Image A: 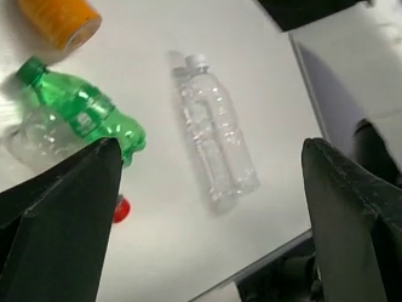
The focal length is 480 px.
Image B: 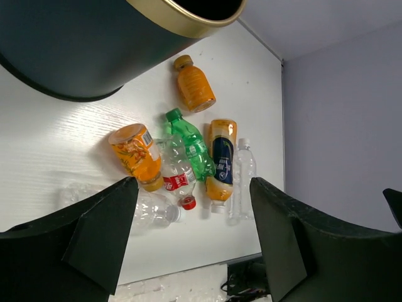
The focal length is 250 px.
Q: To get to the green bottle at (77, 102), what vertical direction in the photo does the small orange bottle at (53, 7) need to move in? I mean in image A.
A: down
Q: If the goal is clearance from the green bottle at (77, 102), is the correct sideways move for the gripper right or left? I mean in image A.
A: right
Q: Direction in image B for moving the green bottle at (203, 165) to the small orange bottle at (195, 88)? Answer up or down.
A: up
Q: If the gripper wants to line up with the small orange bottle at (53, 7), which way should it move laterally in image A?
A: left
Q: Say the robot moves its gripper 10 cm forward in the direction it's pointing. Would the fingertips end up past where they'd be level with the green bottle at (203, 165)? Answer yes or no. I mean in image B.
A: no
